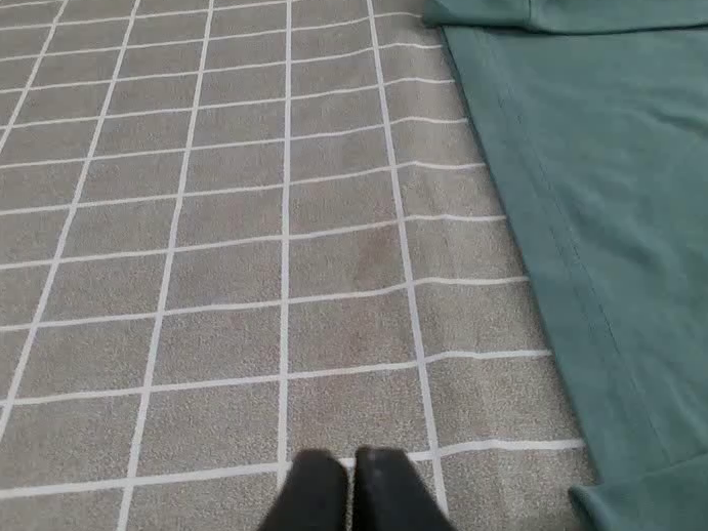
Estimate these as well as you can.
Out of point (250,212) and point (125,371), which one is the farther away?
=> point (250,212)
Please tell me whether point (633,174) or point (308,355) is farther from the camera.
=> point (633,174)
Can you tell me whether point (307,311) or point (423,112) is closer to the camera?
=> point (307,311)
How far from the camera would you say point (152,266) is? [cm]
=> 37.1
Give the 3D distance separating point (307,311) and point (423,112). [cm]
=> 14.4
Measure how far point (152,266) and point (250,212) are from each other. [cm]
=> 4.9
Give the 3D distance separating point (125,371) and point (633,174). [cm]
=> 21.9
